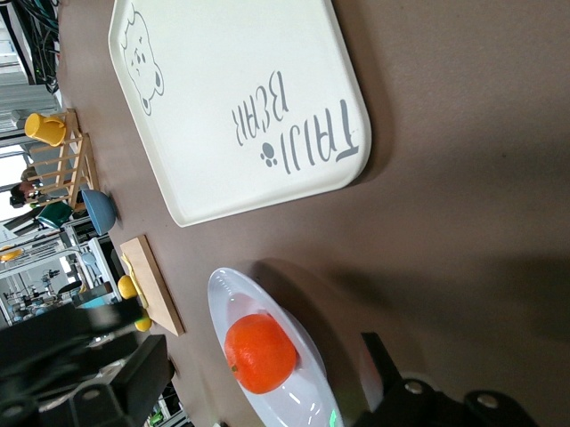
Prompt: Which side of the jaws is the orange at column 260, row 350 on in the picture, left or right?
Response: Left.

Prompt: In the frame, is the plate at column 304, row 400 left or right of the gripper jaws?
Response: Right.

